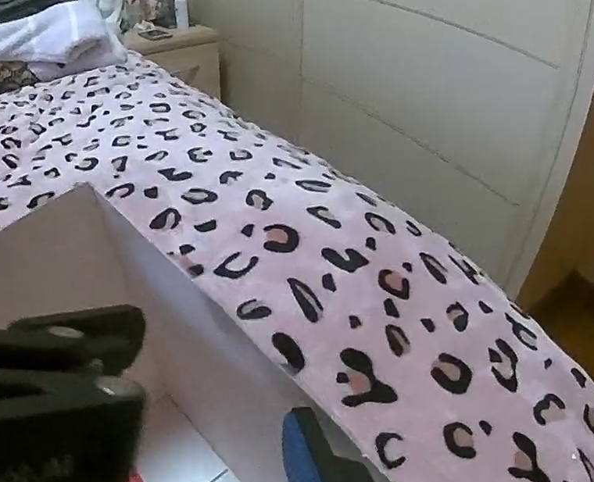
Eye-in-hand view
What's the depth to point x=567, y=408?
34.5 cm.

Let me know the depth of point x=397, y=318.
37.8 cm.

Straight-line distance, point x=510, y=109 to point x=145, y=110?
66.7 cm.

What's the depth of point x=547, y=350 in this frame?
39.8 cm.

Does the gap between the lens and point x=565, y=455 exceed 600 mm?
No.

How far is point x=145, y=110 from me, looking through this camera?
68.8 cm.

